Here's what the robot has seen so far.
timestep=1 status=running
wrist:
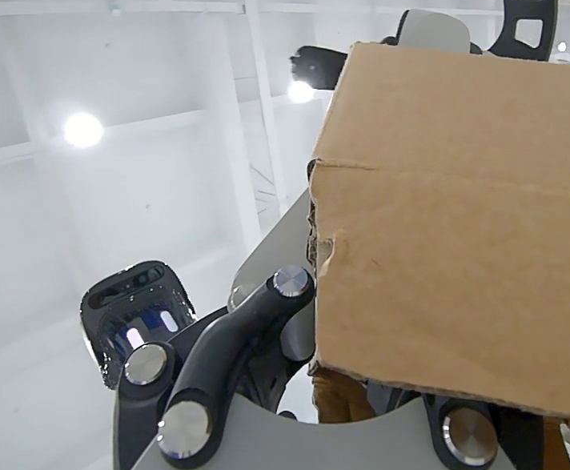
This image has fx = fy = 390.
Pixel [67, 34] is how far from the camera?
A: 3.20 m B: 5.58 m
A

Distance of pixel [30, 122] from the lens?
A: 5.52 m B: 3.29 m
B

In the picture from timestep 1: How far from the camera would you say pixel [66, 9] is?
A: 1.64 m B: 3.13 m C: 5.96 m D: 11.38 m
B

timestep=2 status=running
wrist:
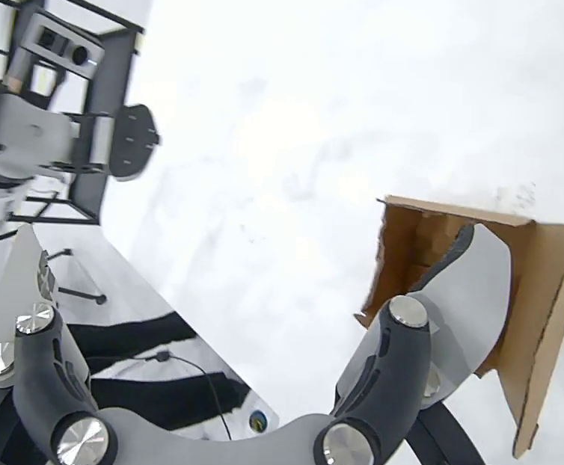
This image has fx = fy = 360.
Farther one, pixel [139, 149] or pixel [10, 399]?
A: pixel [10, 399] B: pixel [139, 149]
B

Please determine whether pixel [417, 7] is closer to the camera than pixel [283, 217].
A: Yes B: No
A

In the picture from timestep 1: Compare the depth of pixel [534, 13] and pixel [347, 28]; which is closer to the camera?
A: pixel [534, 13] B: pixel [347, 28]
A

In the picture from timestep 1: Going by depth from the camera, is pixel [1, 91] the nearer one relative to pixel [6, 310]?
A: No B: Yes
B

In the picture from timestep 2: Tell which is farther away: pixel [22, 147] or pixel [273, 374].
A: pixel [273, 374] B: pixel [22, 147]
A

